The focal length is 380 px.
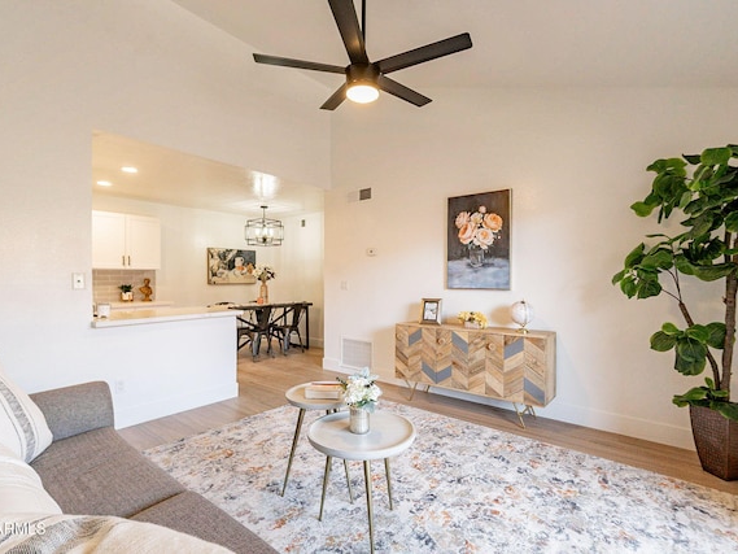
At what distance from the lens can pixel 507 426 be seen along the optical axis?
328 cm

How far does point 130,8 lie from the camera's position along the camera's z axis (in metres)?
3.05

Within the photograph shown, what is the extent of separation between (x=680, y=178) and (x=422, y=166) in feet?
7.72

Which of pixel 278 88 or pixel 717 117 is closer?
pixel 717 117

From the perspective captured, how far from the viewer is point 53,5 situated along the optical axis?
2.68 metres

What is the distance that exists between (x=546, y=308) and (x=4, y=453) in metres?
3.61

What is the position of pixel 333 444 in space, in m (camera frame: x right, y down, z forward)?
(-0.16, 0.76, 1.71)

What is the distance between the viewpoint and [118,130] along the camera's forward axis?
9.86 ft

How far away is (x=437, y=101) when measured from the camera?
4.08m

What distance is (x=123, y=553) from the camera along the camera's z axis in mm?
566

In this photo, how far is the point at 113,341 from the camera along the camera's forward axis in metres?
3.10

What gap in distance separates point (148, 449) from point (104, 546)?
2666mm

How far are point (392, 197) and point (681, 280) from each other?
2.84 meters

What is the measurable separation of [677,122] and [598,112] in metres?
0.56

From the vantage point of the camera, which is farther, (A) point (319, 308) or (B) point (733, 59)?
(A) point (319, 308)

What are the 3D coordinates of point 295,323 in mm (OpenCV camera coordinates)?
(-1268, 799, 6415)

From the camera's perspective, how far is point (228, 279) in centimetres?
725

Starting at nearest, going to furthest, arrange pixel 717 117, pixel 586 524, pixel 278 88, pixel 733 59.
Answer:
1. pixel 586 524
2. pixel 733 59
3. pixel 717 117
4. pixel 278 88

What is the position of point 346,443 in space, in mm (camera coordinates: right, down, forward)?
(-102, 764, 1725)

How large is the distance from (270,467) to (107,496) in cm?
122

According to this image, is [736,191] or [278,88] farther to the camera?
[278,88]

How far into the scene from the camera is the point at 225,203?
6178 millimetres

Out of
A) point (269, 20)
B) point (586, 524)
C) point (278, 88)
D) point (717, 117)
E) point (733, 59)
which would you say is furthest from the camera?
point (278, 88)
